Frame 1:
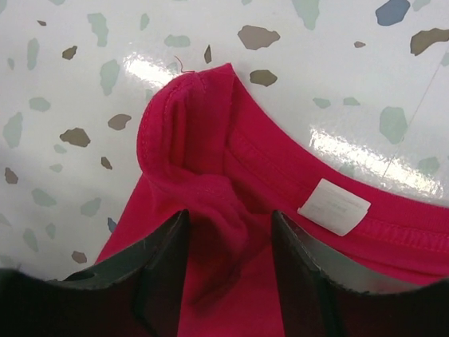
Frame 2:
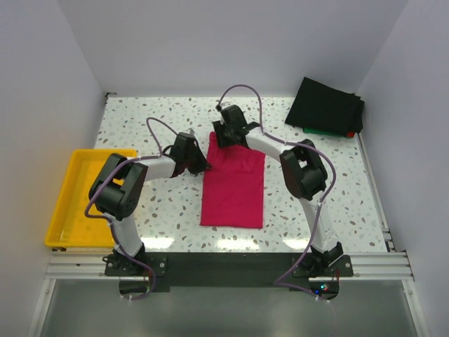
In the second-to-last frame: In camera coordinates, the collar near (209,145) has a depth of 161 millimetres.
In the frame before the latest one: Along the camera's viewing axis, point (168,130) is 143 millimetres out.
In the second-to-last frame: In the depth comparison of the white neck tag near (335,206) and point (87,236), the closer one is the white neck tag near (335,206).
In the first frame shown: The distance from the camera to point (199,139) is 159 millimetres.
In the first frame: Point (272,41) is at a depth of 161 millimetres.
